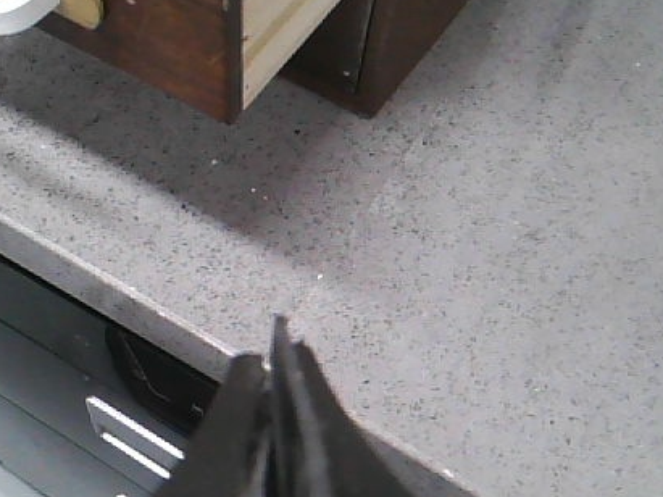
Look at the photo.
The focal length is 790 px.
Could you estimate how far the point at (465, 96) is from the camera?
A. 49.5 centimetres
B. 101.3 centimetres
A
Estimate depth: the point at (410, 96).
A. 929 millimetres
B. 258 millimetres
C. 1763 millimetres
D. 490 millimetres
D
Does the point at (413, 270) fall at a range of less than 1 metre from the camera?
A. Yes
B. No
A
